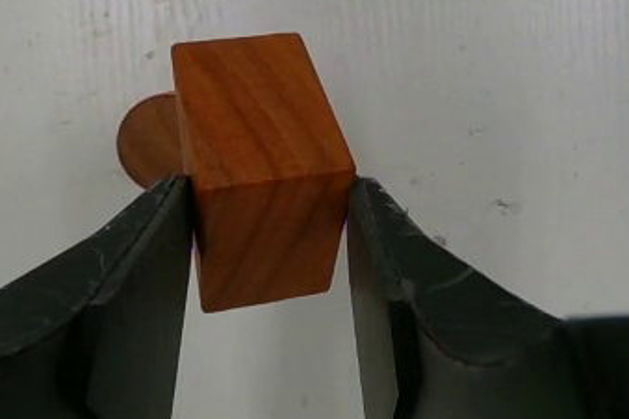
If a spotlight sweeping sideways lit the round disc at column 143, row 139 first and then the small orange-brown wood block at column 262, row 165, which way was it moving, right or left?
Right.
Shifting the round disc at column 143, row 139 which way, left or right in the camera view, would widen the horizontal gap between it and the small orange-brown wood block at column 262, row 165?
Left.
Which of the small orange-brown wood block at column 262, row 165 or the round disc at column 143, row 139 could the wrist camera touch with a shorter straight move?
The small orange-brown wood block.
